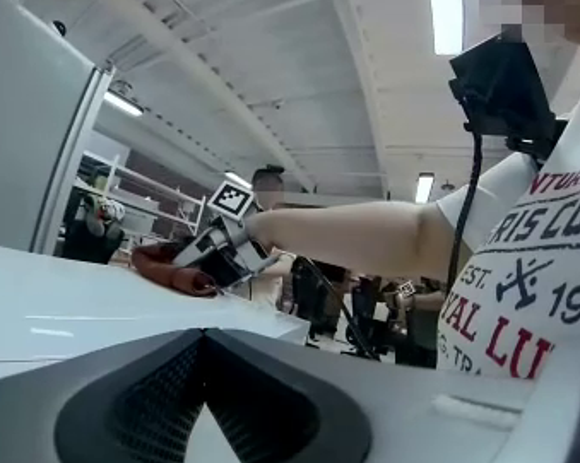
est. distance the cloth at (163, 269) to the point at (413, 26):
8 feet
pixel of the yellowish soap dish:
can't see any yellowish soap dish
